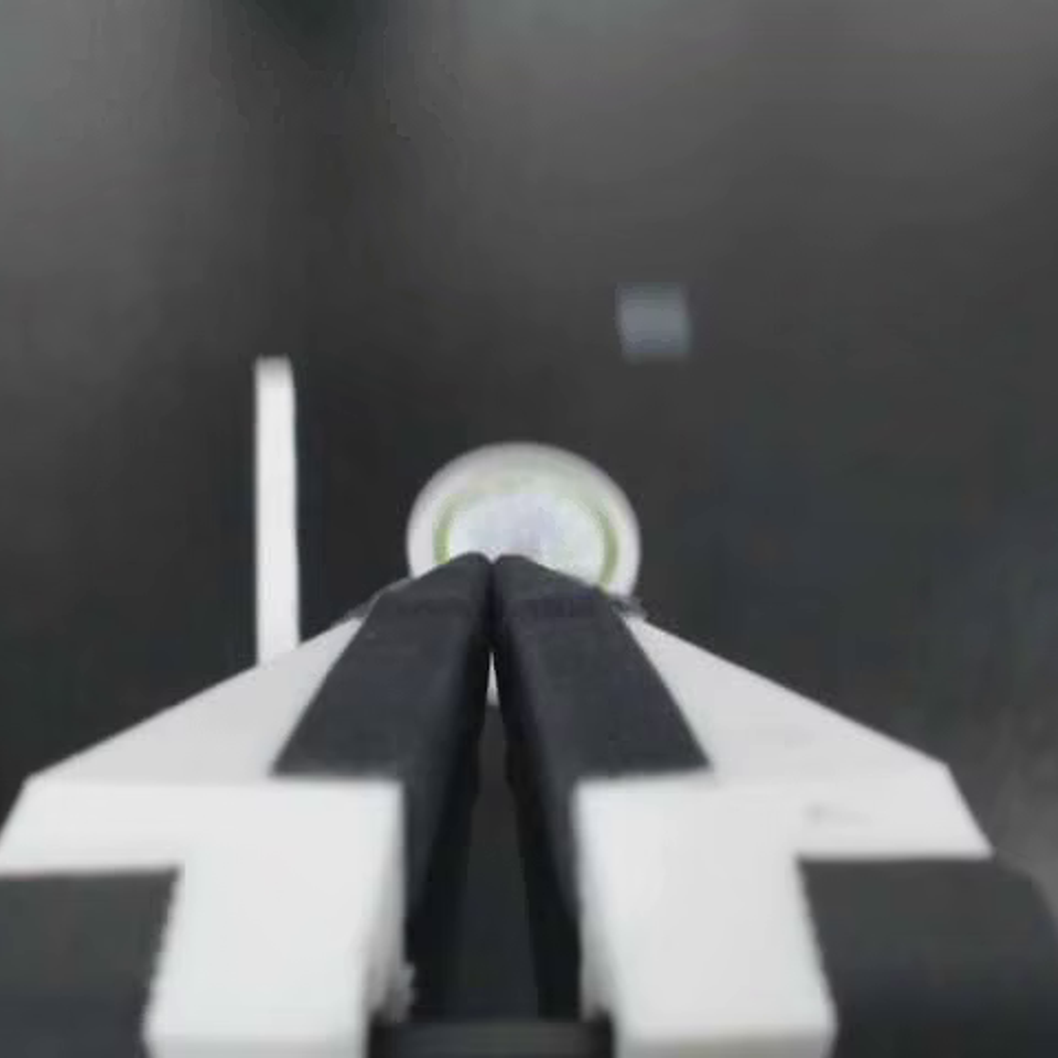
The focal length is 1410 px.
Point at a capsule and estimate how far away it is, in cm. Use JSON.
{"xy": [523, 516], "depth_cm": 35.0}
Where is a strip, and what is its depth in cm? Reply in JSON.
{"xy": [274, 508], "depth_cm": 35.2}
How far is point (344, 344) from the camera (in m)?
0.383
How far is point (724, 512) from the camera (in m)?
0.354
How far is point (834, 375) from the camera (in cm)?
38.1
